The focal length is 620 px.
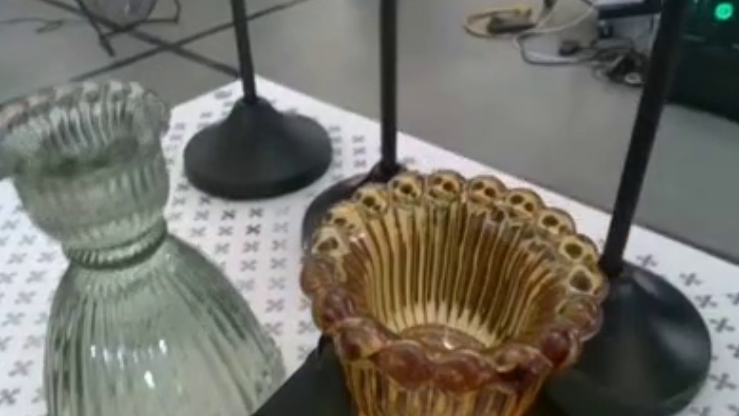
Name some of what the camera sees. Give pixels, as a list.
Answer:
- amber glass holder (453, 325)

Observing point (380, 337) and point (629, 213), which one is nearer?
point (380, 337)

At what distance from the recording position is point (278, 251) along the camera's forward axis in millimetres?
236

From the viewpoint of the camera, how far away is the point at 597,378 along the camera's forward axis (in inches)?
6.35

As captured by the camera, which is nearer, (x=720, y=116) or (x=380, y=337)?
(x=380, y=337)

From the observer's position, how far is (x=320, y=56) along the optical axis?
9.697ft

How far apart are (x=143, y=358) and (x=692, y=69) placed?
107.75 inches

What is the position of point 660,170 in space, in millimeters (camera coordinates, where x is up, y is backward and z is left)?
(129, -2131, -1005)

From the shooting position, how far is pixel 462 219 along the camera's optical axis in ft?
0.324

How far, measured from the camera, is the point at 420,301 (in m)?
0.104

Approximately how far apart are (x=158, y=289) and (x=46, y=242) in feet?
0.392

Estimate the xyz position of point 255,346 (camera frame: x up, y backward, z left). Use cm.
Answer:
(-3.9, -16.9, 3.2)

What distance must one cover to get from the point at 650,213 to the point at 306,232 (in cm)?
191.9

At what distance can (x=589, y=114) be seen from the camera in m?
2.477

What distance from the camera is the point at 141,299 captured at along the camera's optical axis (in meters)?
0.152

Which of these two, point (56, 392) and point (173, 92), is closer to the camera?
point (56, 392)

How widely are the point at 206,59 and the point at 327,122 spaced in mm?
2767

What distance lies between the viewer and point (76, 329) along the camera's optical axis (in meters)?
0.156
